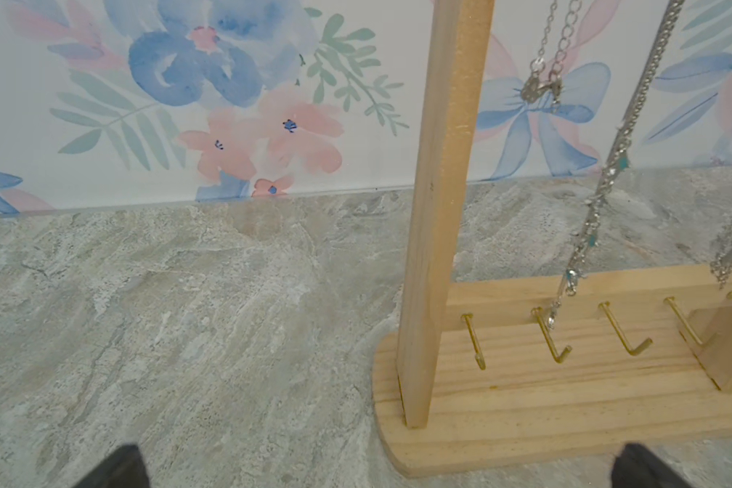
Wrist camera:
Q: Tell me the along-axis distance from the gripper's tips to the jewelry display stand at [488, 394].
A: 157 mm.
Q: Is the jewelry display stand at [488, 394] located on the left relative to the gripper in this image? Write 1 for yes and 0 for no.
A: 0
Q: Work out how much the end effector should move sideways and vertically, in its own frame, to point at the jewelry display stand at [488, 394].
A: 66 mm right, 161 mm down.
